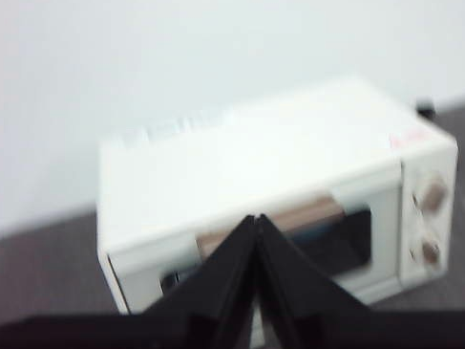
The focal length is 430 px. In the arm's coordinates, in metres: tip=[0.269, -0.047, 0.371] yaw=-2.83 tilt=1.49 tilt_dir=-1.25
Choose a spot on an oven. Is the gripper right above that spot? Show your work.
Oven: pixel (277, 170)
Going straight down, the gripper lands: below the image
Gap right in the image ≈ 0.003 m
Gap up in the image ≈ 0.285 m
Image right, in the arm's axes = (cos(yaw), sin(yaw)) = (cos(-2.83), sin(-2.83)) = (-0.952, -0.307)
Image up, in the arm's axes = (-sin(yaw), cos(yaw)) = (0.307, -0.952)
Move = gap right * image right + gap up * image up = 0.003 * (-0.952, -0.307) + 0.285 * (0.307, -0.952) = (0.085, -0.272) m
Goal = tip + move = (0.269, -0.047) + (0.085, -0.272) = (0.354, -0.319) m
Distance to move = sqrt(0.085^2 + (-0.272)^2) = 0.285 m
Lined up (within 0.02 m)? 0.285 >= 0.02, so no
